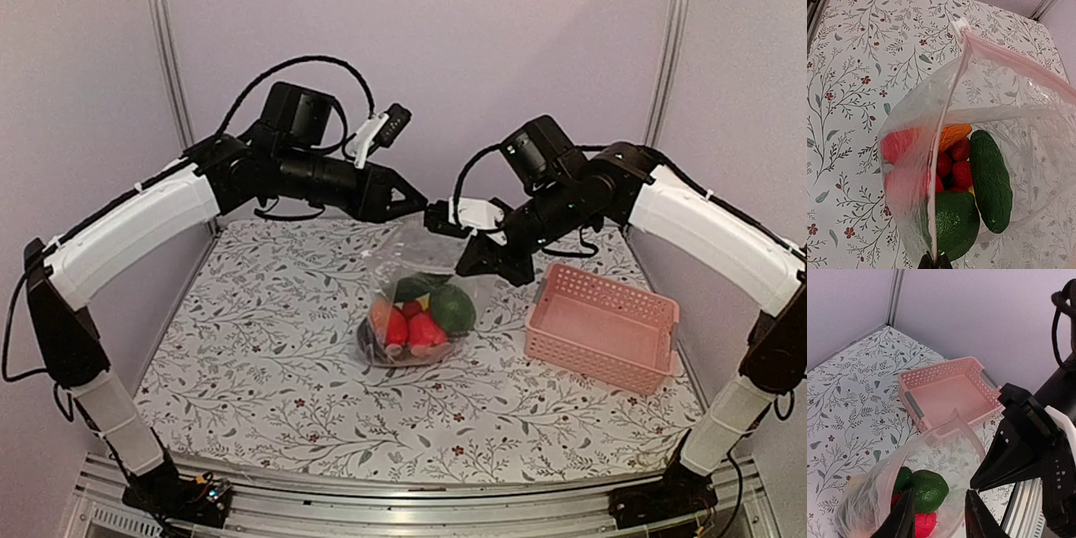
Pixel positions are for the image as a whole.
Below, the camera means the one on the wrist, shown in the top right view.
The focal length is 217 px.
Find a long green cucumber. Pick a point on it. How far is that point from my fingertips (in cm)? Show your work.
Where the fingertips would meet: at (934, 262), depth: about 9.3 cm
Long green cucumber: at (989, 181), depth: about 19.0 cm
Ahead = object depth - fingertip depth = 19.0 - 9.3 = 9.7 cm
Right of the fingertips: about 5.1 cm
Down from the fingertips: about -2.5 cm
Straight-line distance = sqrt(ahead^2 + right^2 + down^2) = sqrt(9.7^2 + 5.1^2 + (-2.5)^2) = 11.2 cm
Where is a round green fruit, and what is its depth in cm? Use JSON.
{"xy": [956, 219], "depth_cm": 17.6}
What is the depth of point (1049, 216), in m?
0.411
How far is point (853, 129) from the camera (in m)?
0.360
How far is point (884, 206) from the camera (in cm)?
34.1
